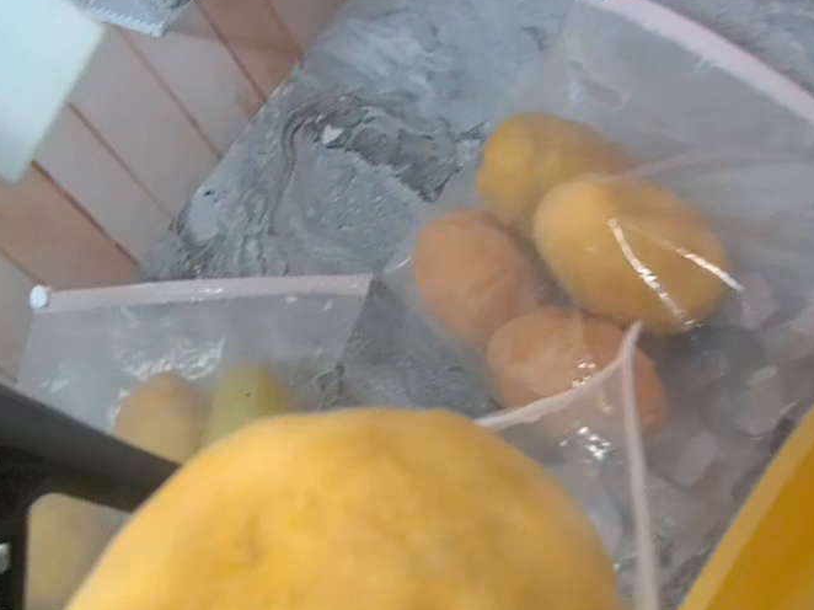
The longest visible dimension of the potato at (627, 246) is 95 mm.
The potato at (627, 246) lies at roughly 376 mm from the camera.
